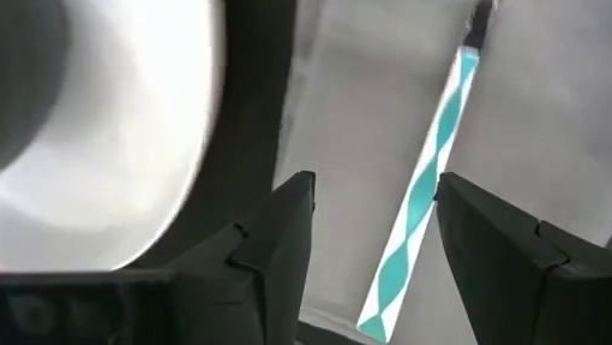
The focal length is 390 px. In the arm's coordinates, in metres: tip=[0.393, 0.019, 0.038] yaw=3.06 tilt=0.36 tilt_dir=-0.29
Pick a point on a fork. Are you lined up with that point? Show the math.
Fork: pixel (437, 153)
Spot straight below the gripper: (413, 148)
Error right in the image ≈ 0.009 m
Error up in the image ≈ -0.001 m
Image right, in the arm's axes = (cos(yaw), sin(yaw)) = (cos(3.06), sin(3.06)) = (-0.997, 0.082)
Image up, in the arm's axes = (-sin(yaw), cos(yaw)) = (-0.082, -0.997)
Move = error right × image right + error up × image up = 0.009 × (-0.997, 0.082) + (-0.001) × (-0.082, -0.997) = (-0.009, 0.002) m
Target = tip + move = (0.393, 0.019) + (-0.009, 0.002) = (0.384, 0.021) m
Distance to move = √((-0.009)² + 0.002²) = 0.009 m
Lined up (within 0.02 m)? 0.009 < 0.02, so yes
